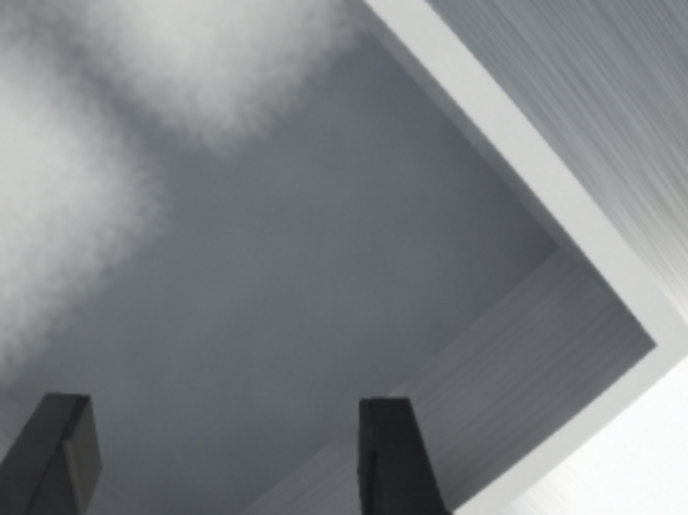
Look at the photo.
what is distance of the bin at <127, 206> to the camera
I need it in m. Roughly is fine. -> In camera coordinates, the bin at <127, 206> has a depth of 0.17 meters.
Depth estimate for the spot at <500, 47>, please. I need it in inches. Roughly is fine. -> From the viewpoint of this photo, the spot at <500, 47> is 7 inches away.
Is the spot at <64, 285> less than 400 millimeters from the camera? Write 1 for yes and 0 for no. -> 1
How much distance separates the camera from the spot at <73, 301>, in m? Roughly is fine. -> From the lens, the spot at <73, 301> is about 0.18 meters away.
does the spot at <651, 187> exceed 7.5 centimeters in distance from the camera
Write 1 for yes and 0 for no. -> 1
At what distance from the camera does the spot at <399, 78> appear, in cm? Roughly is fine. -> In camera coordinates, the spot at <399, 78> has a depth of 17 centimeters.
